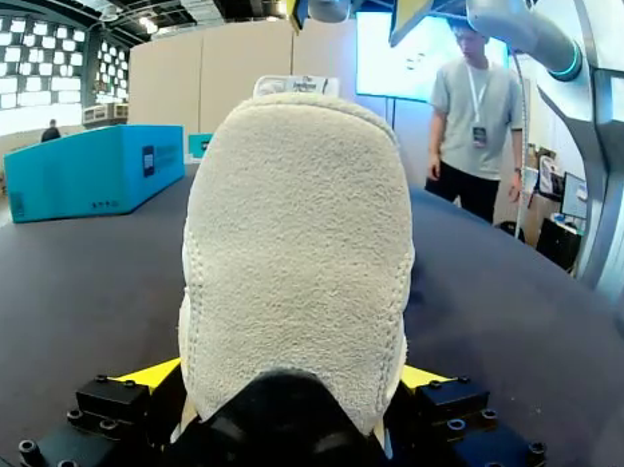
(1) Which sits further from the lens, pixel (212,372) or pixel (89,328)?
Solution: pixel (89,328)
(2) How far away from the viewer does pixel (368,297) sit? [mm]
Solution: 69 mm
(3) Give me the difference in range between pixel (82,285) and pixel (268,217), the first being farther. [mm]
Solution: 116 mm
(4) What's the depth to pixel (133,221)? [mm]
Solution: 343 mm
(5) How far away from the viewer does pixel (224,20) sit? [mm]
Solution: 3638 mm
